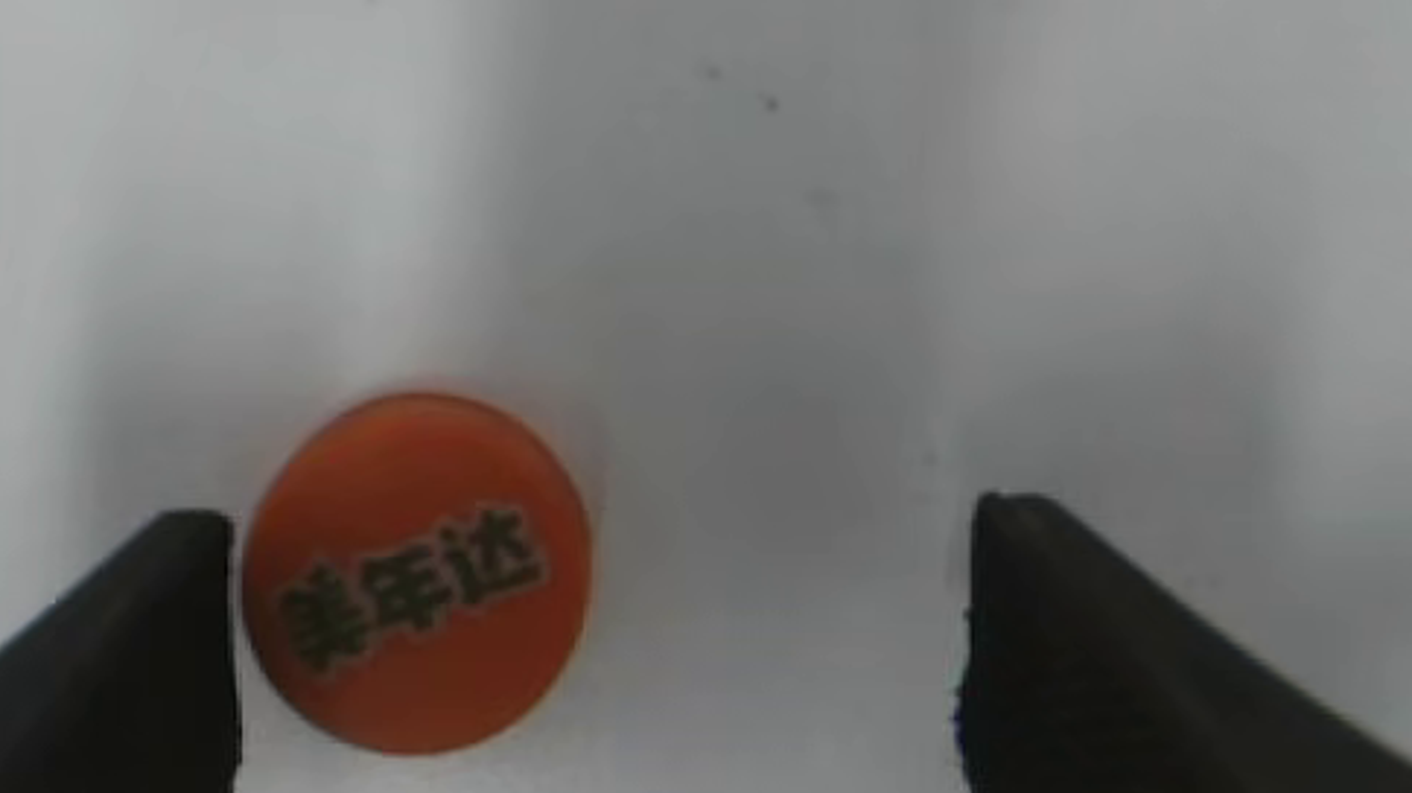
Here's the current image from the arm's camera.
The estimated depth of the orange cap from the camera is 11 centimetres.
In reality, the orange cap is 3 centimetres wide.
